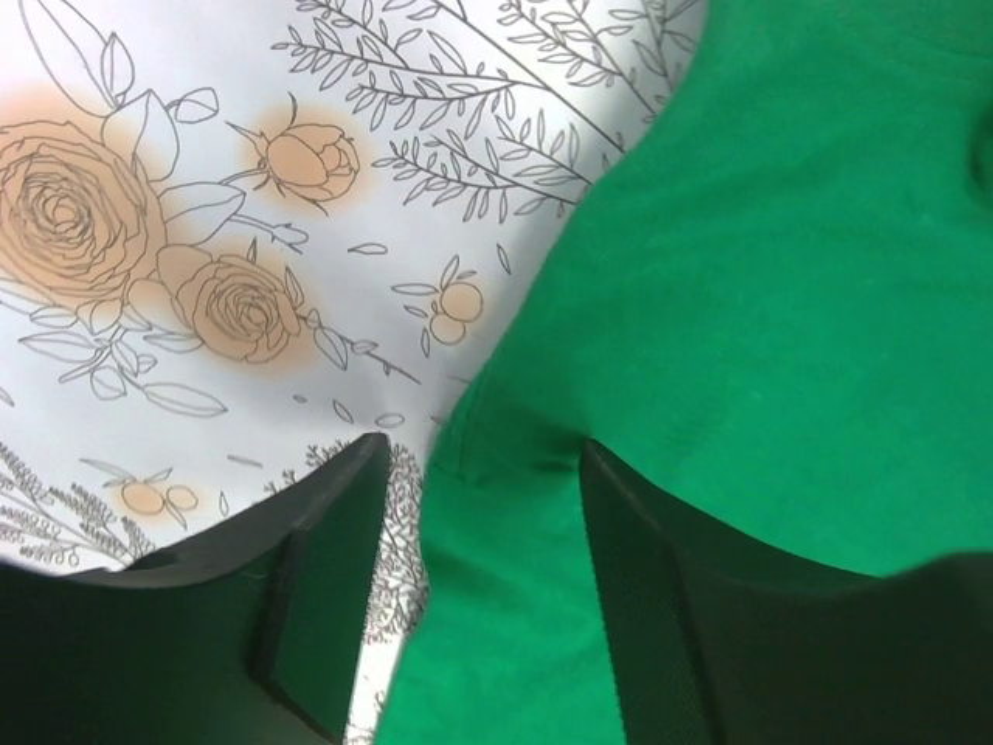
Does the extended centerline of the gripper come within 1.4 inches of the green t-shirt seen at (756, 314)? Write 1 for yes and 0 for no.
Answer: 0
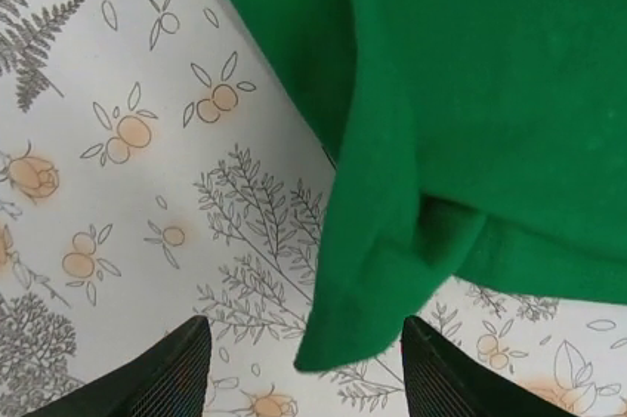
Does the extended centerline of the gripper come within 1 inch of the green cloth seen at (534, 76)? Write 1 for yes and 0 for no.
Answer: 0
